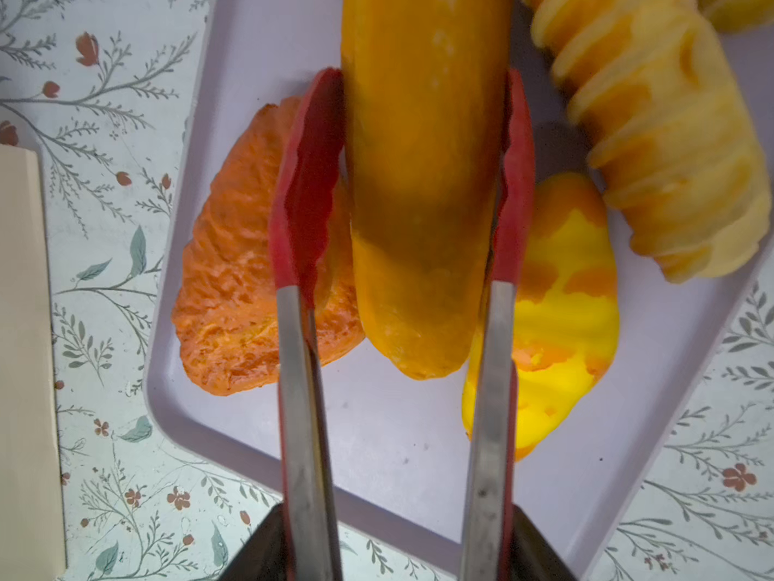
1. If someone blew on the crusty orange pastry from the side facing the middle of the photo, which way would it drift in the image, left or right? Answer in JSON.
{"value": "left"}
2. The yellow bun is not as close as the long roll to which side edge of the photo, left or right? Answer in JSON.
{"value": "left"}
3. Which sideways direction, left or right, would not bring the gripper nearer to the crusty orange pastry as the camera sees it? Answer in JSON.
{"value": "right"}
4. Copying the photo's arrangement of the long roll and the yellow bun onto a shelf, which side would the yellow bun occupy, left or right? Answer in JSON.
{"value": "right"}
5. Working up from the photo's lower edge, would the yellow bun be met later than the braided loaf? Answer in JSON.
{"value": "no"}
